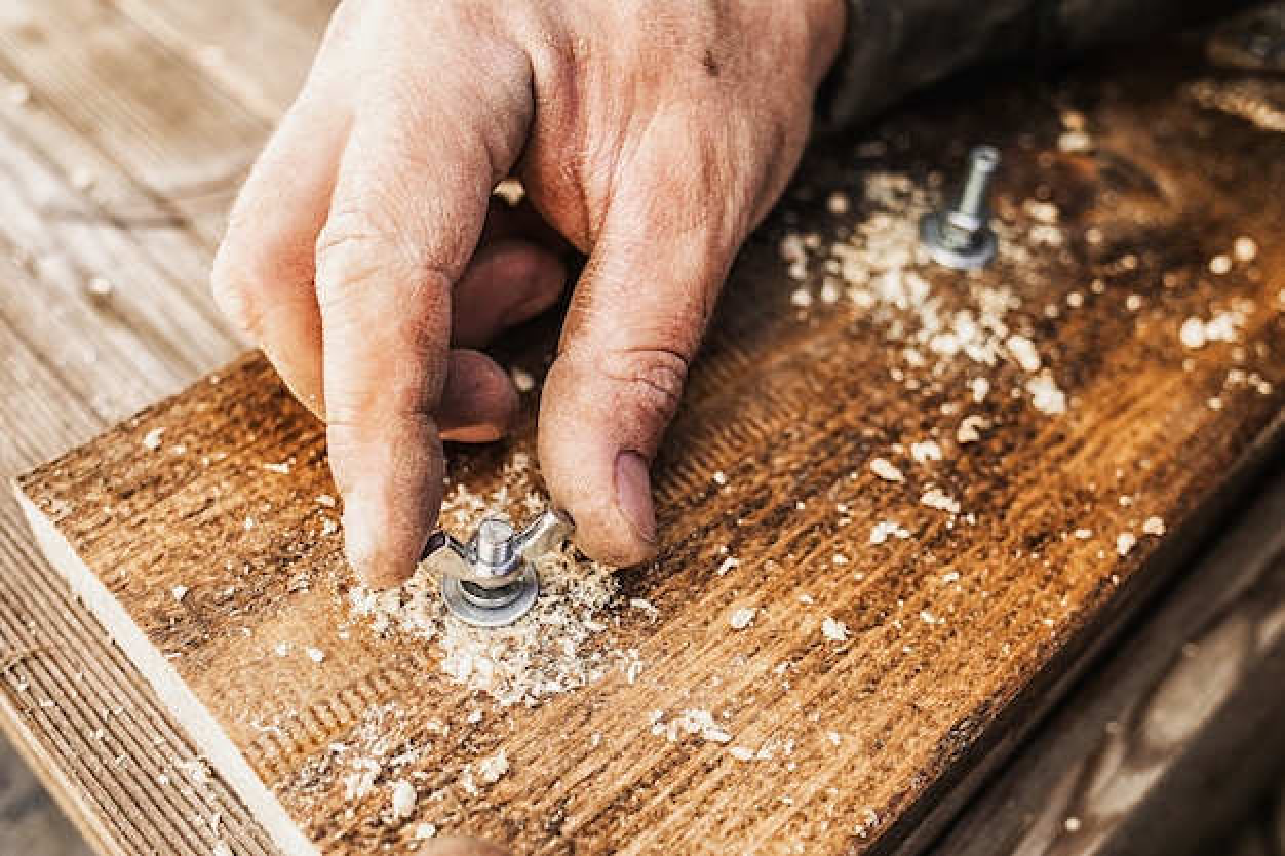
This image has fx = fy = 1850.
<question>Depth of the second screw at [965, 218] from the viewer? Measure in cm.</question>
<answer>38.4 cm</answer>
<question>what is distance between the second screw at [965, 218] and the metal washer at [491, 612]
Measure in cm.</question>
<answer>14.1 cm</answer>
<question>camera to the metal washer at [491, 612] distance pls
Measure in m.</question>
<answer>0.309 m</answer>
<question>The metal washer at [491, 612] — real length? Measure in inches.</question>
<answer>0.6 in</answer>
